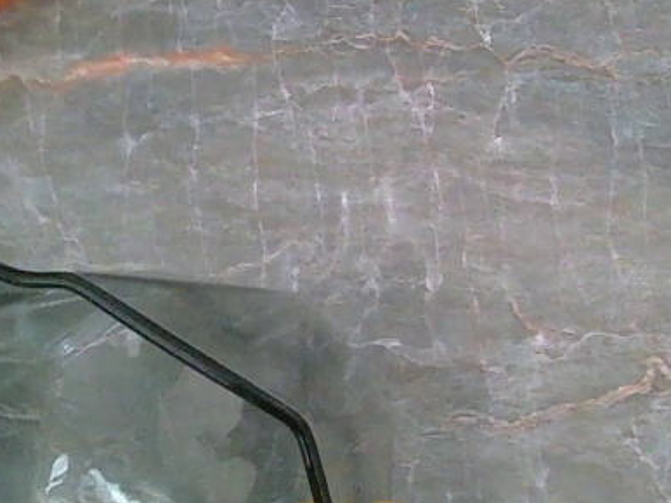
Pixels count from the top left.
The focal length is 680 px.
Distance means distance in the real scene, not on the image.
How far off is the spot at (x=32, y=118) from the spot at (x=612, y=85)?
About 17.6 centimeters
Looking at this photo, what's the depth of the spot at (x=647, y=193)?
About 19.6 centimeters
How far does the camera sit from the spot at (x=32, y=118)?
About 21.4 centimeters
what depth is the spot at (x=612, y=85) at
About 19.9 centimeters
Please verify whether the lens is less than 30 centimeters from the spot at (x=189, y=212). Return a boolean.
True
